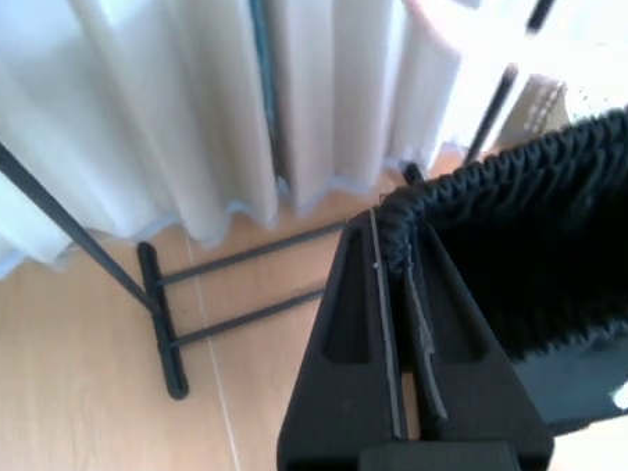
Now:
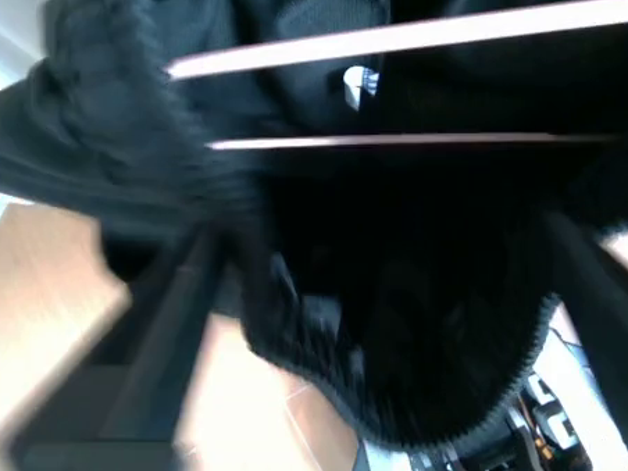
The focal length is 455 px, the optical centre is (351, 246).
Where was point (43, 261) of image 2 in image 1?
[33, 331]
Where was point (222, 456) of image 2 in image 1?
out of view
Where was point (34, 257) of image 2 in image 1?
[24, 324]
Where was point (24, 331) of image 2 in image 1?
out of view
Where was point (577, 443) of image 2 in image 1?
out of view
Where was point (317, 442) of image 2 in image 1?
out of view
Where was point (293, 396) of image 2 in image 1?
out of view
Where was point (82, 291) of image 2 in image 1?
[63, 373]
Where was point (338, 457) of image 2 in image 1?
out of view
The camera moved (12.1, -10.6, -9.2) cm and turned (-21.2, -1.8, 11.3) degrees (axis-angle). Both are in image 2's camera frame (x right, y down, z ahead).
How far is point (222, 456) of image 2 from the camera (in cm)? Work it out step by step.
In image 1: out of view, so can't triangulate
Depth by eye ≈ 115.8 cm
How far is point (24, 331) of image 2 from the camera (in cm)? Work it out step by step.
In image 1: out of view, so can't triangulate
Depth by eye ≈ 122.4 cm
